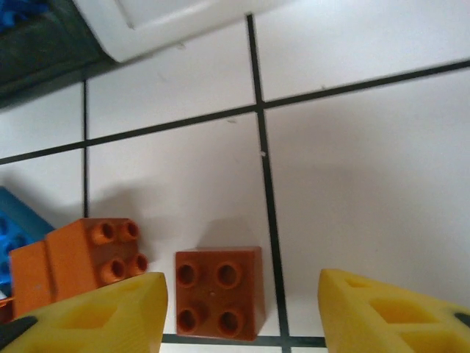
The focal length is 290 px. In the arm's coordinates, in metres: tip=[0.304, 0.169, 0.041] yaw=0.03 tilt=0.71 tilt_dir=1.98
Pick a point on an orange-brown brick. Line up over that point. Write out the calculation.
Orange-brown brick: at (219, 293)
Where the gripper would land: (249, 282)
Error right in the image ≈ -0.011 m
Error up in the image ≈ -0.004 m
Image right, in the arm's axes = (cos(yaw), sin(yaw)) = (cos(0.03), sin(0.03)) = (1.000, 0.030)
Image up, in the arm's axes = (-sin(yaw), cos(yaw)) = (-0.030, 1.000)
Move = error right × image right + error up × image up = -0.011 × (1.000, 0.030) + (-0.004) × (-0.030, 1.000) = (-0.011, -0.004) m
Target = tip + move = (0.304, 0.169) + (-0.011, -0.004) = (0.293, 0.165) m
Distance to move = √((-0.011)² + (-0.004)²) = 0.012 m
Already lined up (within 0.02 m)? 0.012 < 0.02, so yes
